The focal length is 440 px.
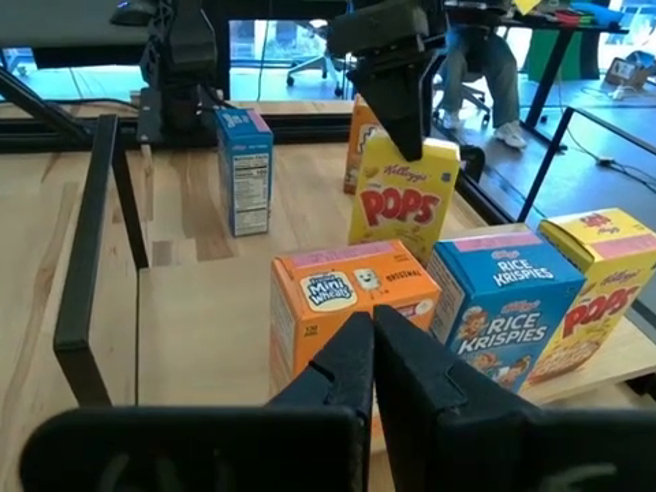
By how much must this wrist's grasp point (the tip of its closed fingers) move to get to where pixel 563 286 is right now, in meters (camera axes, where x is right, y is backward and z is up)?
(0.112, -0.122, -0.002)

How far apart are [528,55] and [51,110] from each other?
12.746 feet

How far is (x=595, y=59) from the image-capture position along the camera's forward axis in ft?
12.921

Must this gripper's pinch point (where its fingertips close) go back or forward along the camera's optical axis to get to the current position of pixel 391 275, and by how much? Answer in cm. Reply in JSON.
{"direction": "forward", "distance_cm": 10.6}

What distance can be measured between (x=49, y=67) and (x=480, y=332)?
975mm

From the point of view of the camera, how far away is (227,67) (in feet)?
3.310

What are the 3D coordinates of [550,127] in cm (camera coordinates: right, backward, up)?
(171.1, -339.3, 91.2)

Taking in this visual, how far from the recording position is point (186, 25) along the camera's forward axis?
0.550 m

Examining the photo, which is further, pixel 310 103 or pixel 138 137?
pixel 310 103

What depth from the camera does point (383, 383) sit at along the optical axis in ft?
0.292

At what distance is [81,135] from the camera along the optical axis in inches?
24.11

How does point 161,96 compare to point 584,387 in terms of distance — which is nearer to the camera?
point 584,387

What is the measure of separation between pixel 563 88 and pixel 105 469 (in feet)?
16.107

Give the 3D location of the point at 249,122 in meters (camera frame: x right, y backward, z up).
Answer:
(-0.080, -0.455, 0.127)

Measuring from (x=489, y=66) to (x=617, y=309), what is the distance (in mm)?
3202

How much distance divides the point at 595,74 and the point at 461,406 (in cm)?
492.5

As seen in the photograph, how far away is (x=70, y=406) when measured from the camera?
1.060 feet

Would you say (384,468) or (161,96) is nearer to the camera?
(384,468)

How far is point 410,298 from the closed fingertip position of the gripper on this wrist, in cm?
10.4

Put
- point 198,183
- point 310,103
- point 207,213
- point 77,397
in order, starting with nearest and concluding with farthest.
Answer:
point 77,397, point 207,213, point 198,183, point 310,103

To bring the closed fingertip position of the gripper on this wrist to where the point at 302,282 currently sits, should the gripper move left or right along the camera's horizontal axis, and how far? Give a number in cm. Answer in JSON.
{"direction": "left", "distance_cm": 2.3}

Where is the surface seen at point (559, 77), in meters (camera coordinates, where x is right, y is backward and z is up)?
(2.109, -4.004, 1.539)

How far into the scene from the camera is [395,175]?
12.18 inches

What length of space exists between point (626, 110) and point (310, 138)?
4.186m

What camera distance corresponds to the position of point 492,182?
2.662 m

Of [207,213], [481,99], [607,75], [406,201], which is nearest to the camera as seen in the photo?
[406,201]

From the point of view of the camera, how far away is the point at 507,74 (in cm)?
305.9
